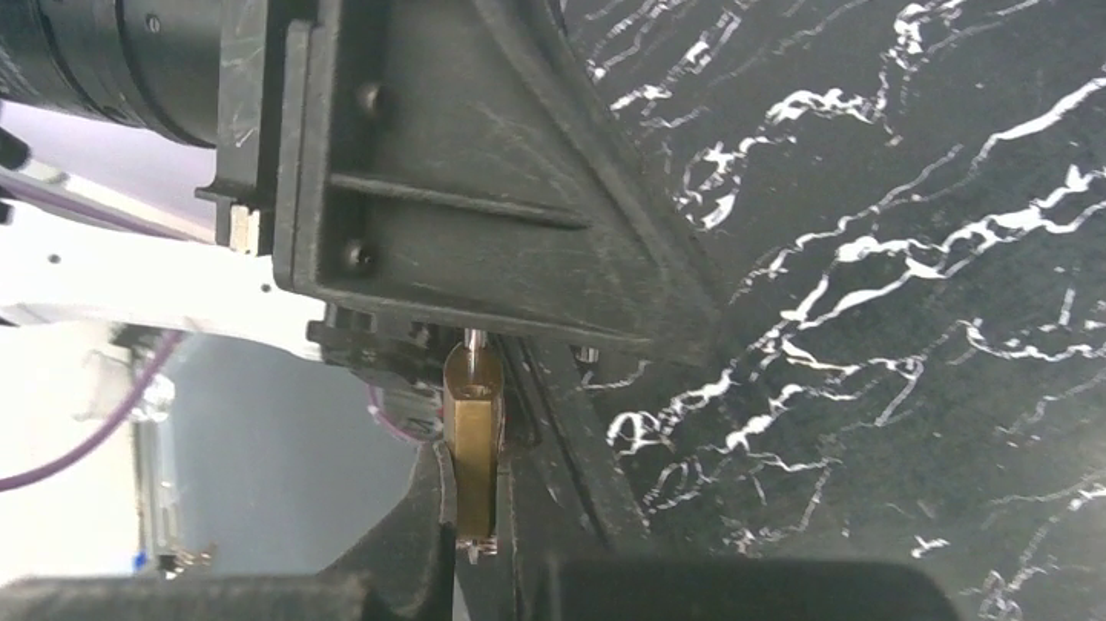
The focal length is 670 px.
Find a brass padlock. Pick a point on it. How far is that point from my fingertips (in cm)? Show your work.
Where the fingertips would meet: pixel (456, 453), depth ≈ 14.9 cm
Brass padlock: pixel (473, 422), depth ≈ 12.7 cm
Forward = object depth − fingertip depth = 12.7 − 14.9 = -2.2 cm
Right of the fingertips ≈ 0.4 cm
Down from the fingertips ≈ -0.8 cm
Distance = √(forward² + right² + down²) = √((-2.2)² + 0.4² + (-0.8)²) = 2.4 cm
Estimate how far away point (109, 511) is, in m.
2.194
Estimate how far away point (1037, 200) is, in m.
0.319
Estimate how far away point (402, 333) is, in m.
0.427
